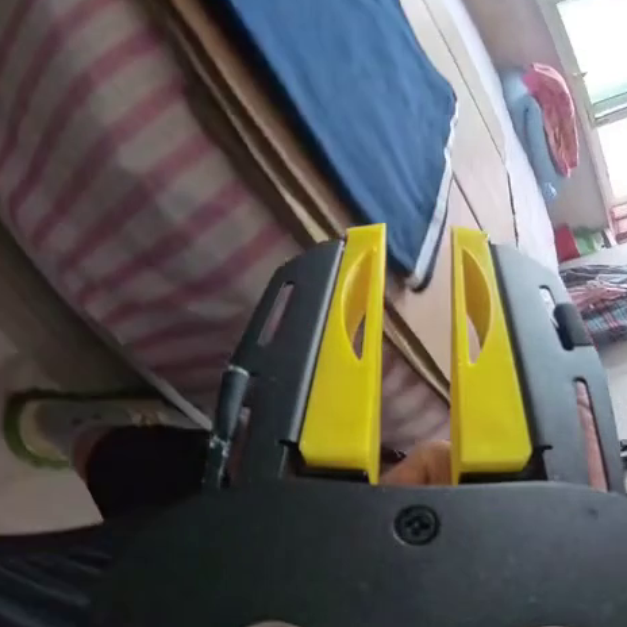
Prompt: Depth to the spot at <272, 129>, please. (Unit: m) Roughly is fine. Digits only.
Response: 0.29

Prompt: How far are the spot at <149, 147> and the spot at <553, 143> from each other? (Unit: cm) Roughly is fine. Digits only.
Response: 277

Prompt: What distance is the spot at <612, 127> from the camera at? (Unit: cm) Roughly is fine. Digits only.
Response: 250

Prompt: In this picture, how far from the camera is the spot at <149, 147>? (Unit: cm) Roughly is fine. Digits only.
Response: 30

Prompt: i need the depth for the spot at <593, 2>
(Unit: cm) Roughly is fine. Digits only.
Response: 180

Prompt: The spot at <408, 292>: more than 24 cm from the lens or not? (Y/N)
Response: Y.

